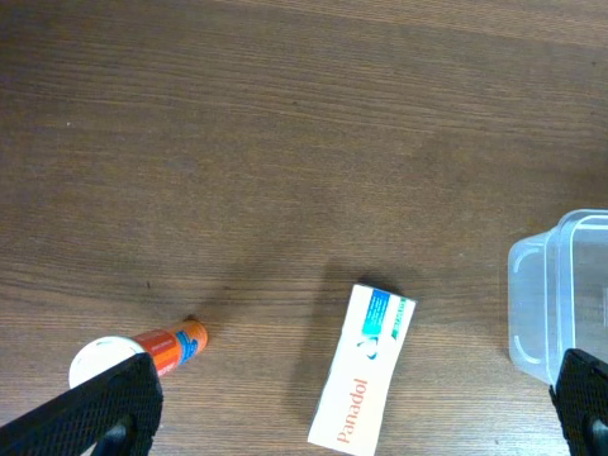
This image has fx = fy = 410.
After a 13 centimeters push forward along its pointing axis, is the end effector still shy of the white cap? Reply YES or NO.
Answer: NO
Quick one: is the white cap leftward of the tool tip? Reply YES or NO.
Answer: YES
